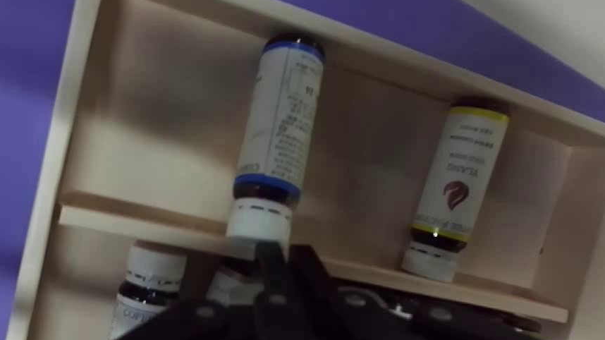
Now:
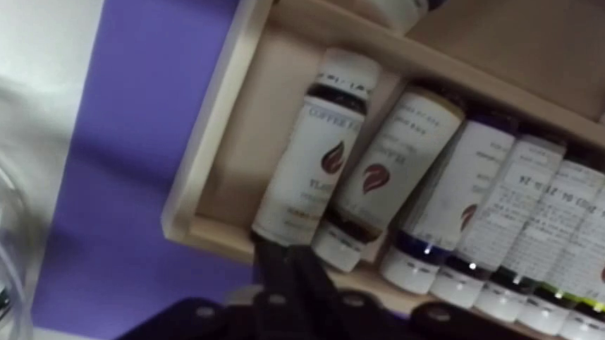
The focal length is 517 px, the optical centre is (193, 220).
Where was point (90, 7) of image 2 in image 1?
out of view
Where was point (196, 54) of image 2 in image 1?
[16, 153]
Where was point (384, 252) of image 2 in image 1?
out of view
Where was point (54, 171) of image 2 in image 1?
out of view
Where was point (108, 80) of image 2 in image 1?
out of view
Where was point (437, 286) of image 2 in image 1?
out of view
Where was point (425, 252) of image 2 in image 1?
out of view
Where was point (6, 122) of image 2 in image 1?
out of view
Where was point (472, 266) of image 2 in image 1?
out of view
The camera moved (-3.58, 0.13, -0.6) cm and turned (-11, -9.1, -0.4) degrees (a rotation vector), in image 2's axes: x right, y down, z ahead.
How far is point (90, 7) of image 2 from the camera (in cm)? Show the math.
Match in image 1: out of view, so can't triangulate
Depth by eye ≈ 18.7 cm
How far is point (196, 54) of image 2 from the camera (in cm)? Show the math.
Match in image 1: (16, 153)
Lens distortion: small
Without the rotation = (16, 153) rotated by (11, 9.1, 0.4) degrees = (99, 52)
Parallax in x = 99 − 196 = -97 px
Pixels from centre = 99 − 193 = -94 px
Depth = (focal length × move right − pixels from centre × move ahead) ÷ parallax = (517 × (-3.58) − (-94) × (-0.6)) ÷ (-97) = (-1850.86 − 56.4) ÷ (-97) = -1907.26 ÷ (-97) = 19.7 cm
